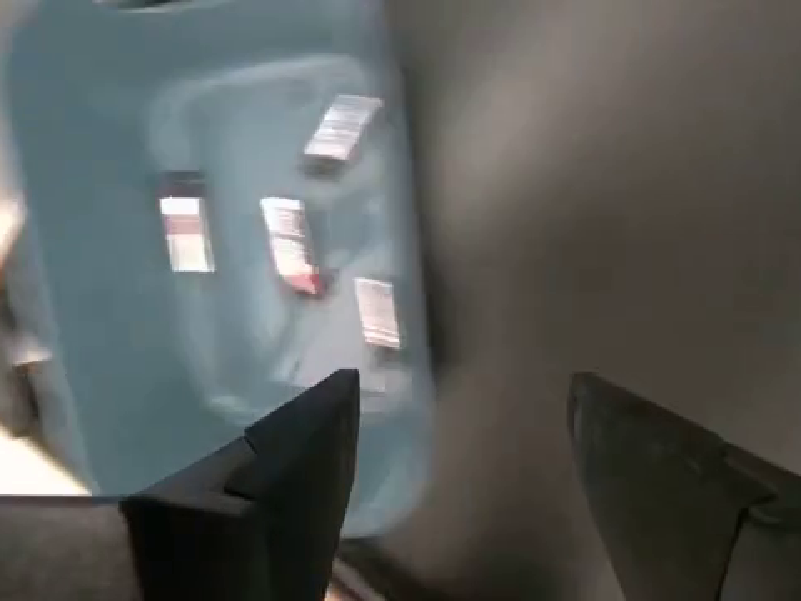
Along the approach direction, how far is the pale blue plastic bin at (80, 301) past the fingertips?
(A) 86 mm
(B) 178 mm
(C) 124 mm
C
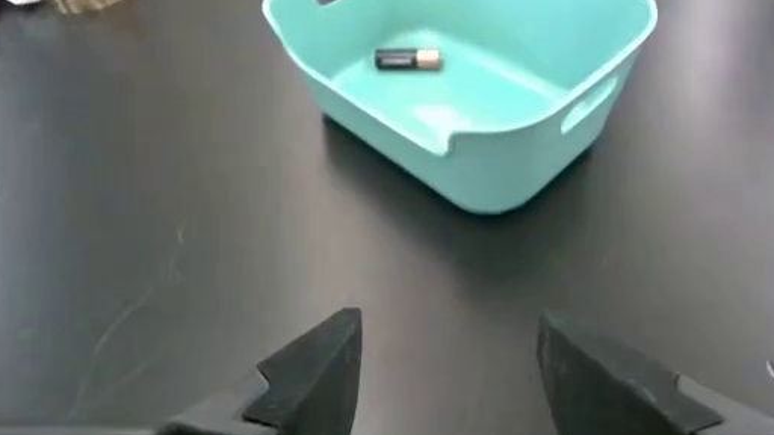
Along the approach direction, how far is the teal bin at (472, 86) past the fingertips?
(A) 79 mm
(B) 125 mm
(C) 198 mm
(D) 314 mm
D
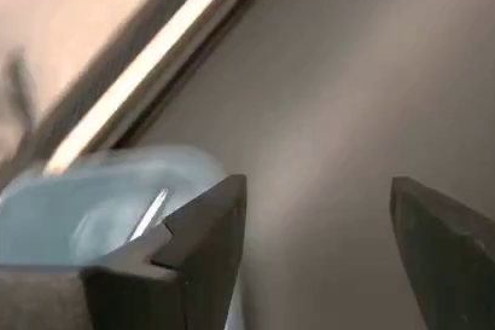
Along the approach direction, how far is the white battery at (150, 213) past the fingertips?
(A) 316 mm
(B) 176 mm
B
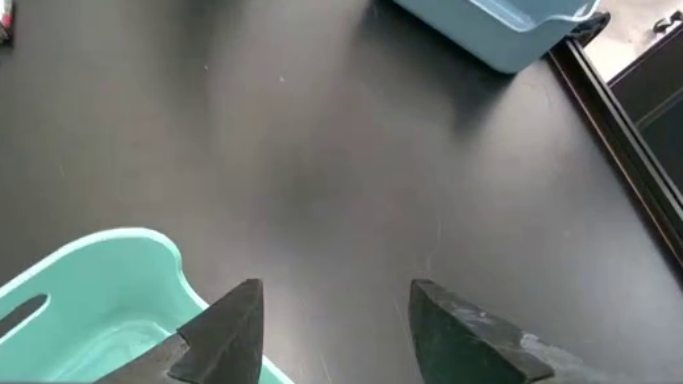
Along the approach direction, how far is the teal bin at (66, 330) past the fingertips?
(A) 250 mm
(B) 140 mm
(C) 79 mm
C
